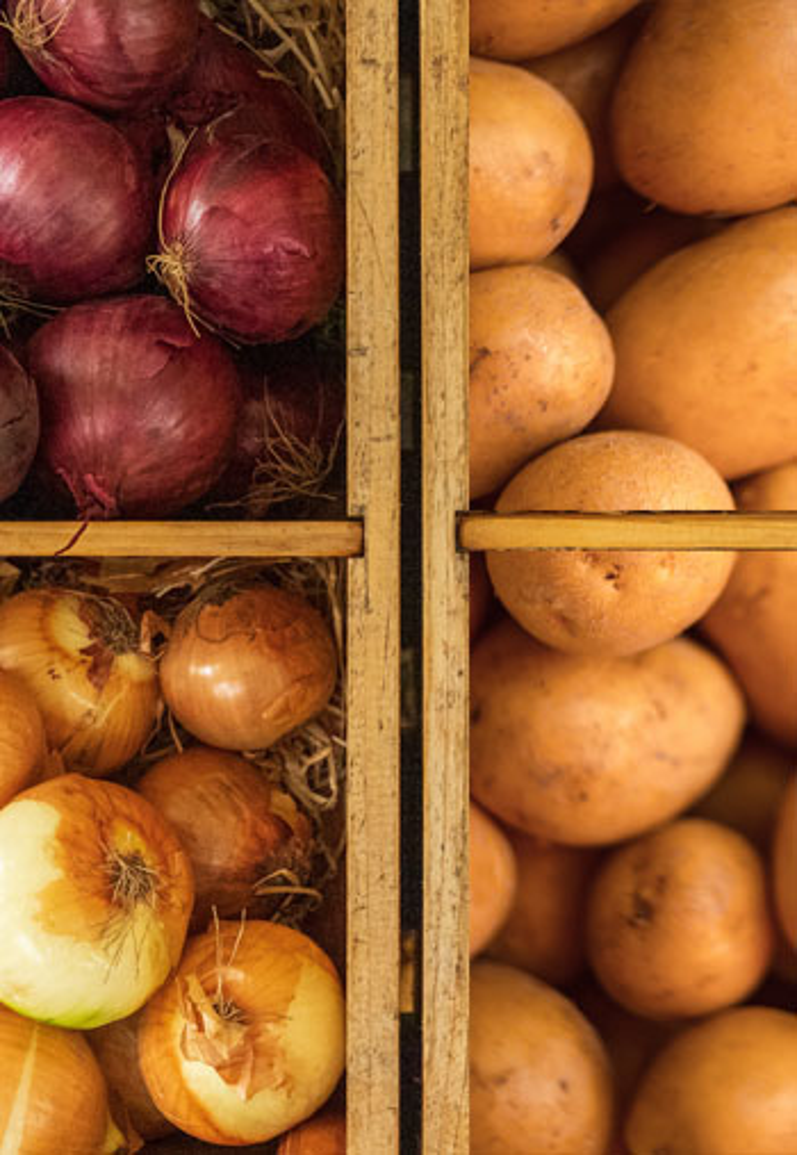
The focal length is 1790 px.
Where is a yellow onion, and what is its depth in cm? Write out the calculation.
Pixel: (244, 1035)
Edge pixels: (196, 1137), (294, 930)
Size in the image = sqrt((294 - 196)^2 + (1137 - 930)^2) = 229 px
Real size: about 7.2 cm
Depth = focal length * real size / size in the image = 1790 * 7.2 / 229 = 56.3 cm
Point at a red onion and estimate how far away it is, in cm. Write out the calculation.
Pixel: (251, 233)
Edge pixels: (219, 119), (283, 340)
Size in the image = sqrt((283 - 219)^2 + (340 - 119)^2) = 230 px
Real size: about 7.2 cm
Depth = focal length * real size / size in the image = 1790 * 7.2 / 230 = 56.0 cm
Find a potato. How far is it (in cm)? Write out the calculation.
Pixel: (597, 734)
Edge pixels: (472, 739), (741, 730)
Size in the image = sqrt((741 - 472)^2 + (739 - 730)^2) = 269 px
Real size: about 9.8 cm
Depth = focal length * real size / size in the image = 1790 * 9.8 / 269 = 65.2 cm
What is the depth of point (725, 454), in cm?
64.5
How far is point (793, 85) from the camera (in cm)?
62.8
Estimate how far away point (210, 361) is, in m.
0.568
